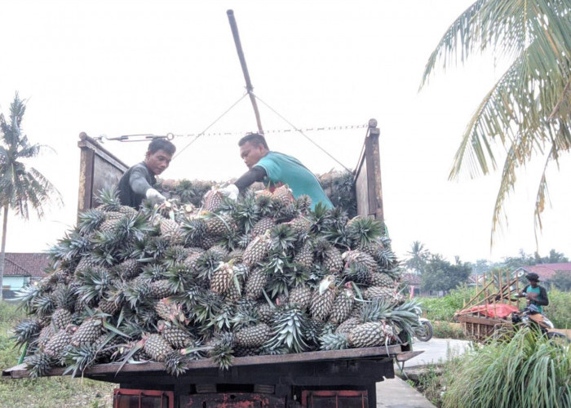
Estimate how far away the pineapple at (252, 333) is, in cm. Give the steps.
Edges: (236, 341), (270, 332)
Physical size ≈ 16.9 cm
Apparent size = sqrt((270 - 236)^2 + (341 - 332)^2) = 35 px
Focal length ≈ 450 px
Distance from the camera = focal length * physical size / apparent size = 450 * 16.9 / 35 = 217.3 cm
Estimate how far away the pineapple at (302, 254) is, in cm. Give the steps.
Edges: (308, 240), (307, 267)
Physical size ≈ 14.8 cm
Apparent size = sqrt((308 - 307)^2 + (267 - 240)^2) = 27 px
Distance from the camera = focal length * physical size / apparent size = 450 * 14.8 / 27 = 246.7 cm
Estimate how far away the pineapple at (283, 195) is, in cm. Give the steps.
Edges: (273, 188), (295, 201)
Physical size ≈ 17.2 cm
Apparent size = sqrt((295 - 273)^2 + (201 - 188)^2) = 26 px
Distance from the camera = focal length * physical size / apparent size = 450 * 17.2 / 26 = 297.7 cm
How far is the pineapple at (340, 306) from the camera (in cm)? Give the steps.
Edges: (349, 288), (335, 324)
Physical size ≈ 19.3 cm
Apparent size = sqrt((349 - 335)^2 + (324 - 288)^2) = 39 px
Distance from the camera = focal length * physical size / apparent size = 450 * 19.3 / 39 = 222.7 cm
